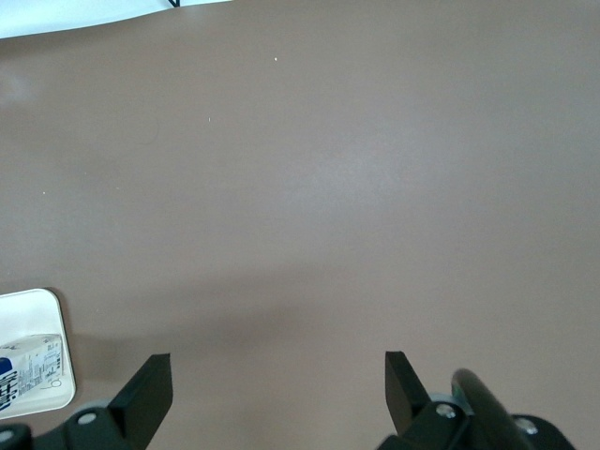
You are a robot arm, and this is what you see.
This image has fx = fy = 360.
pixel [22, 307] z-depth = 646 mm
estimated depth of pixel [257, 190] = 638 mm
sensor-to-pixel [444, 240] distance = 634 mm
